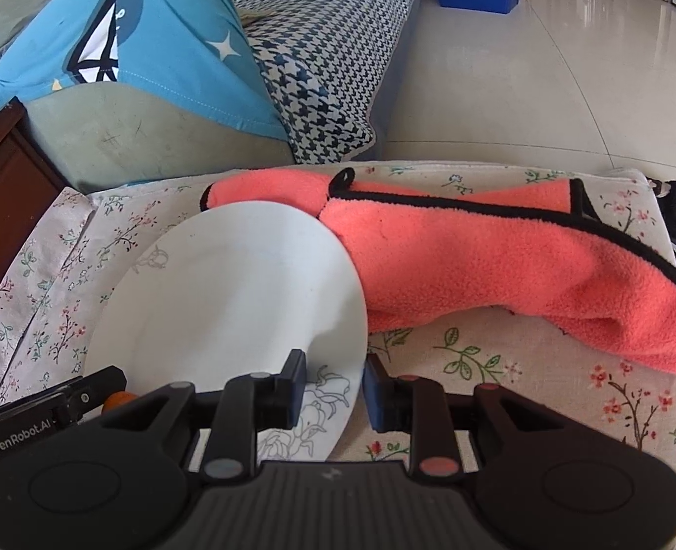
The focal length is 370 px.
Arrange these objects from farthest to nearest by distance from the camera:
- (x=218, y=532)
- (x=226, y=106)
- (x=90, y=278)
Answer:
(x=90, y=278) > (x=226, y=106) > (x=218, y=532)

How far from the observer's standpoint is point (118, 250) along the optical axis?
0.30 metres

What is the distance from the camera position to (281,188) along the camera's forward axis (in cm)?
23.9

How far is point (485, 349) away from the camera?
0.17 metres

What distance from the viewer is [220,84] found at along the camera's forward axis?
9.87 inches

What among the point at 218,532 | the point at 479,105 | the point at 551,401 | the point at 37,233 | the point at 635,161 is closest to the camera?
the point at 218,532

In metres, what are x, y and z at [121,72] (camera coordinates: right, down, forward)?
(-0.182, -0.172, 0.234)

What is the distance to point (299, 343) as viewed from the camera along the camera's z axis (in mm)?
166

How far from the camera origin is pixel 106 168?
0.35 meters

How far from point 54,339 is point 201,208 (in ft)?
0.64

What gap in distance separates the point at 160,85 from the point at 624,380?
1.223ft

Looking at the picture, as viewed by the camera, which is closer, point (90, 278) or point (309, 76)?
point (90, 278)

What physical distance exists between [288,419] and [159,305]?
156mm

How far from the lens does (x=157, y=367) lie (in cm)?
18.9

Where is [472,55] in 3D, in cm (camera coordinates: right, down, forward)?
(43.4, -70.0, 96.0)

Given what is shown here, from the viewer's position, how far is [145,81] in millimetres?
242

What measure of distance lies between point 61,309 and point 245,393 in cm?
31.6

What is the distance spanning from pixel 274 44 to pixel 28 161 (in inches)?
13.36

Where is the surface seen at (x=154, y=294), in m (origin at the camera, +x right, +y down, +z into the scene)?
(-0.119, 0.013, 0.217)

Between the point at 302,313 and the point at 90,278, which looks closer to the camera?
the point at 302,313

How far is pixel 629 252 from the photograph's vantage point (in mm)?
120

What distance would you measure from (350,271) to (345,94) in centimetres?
33.2

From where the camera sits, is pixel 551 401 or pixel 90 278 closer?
pixel 551 401
